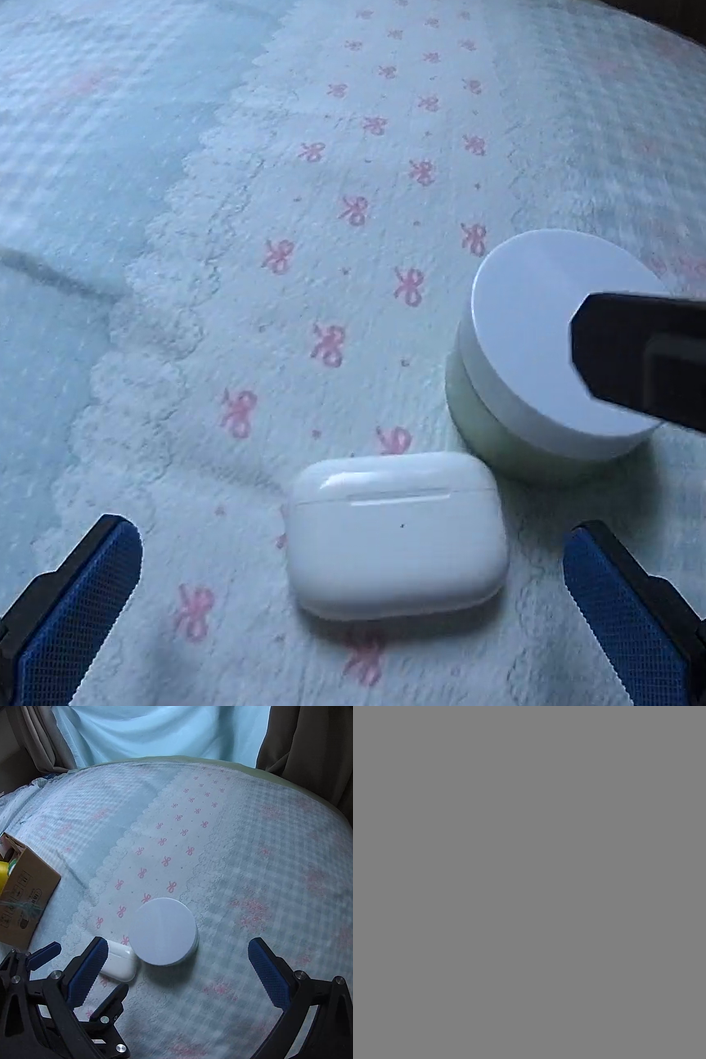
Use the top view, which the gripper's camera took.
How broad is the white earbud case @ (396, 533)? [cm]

It's about 5.7 cm across.

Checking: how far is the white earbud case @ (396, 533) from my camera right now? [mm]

120 mm, roughly.

